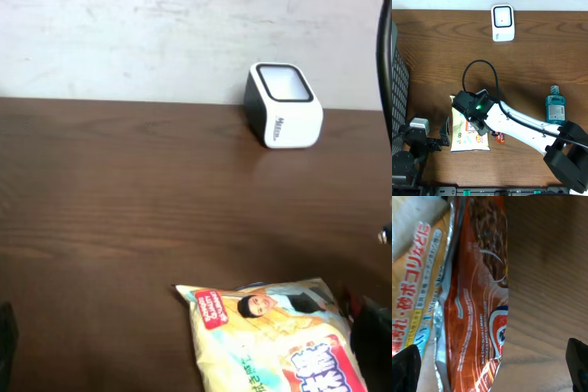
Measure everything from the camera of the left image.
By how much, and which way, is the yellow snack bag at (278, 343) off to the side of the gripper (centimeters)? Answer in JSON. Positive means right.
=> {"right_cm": 6.9}
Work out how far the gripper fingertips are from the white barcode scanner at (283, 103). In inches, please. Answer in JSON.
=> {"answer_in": 17.3}
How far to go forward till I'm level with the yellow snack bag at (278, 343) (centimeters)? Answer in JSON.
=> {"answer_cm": 10.8}
